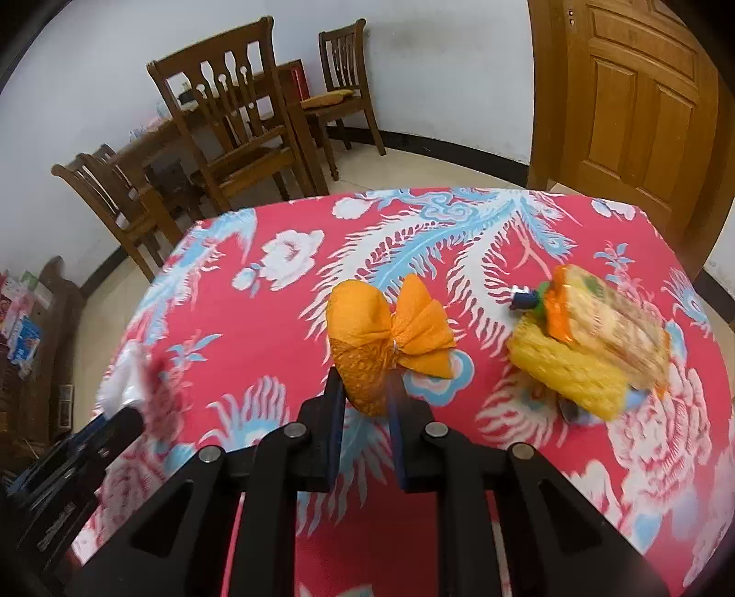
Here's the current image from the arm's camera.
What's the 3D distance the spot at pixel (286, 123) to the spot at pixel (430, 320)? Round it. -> It comes to 103 centimeters.
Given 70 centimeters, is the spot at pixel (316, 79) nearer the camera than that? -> no
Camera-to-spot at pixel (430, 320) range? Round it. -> Maybe 13 centimeters.
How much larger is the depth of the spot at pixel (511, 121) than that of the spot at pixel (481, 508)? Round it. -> About 92 centimeters further away.
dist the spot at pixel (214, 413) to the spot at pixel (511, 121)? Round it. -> Just about 144 centimeters.
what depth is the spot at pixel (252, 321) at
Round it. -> Roughly 19 centimeters from the viewpoint.
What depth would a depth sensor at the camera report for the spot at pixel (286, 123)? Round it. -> Maybe 85 centimeters.
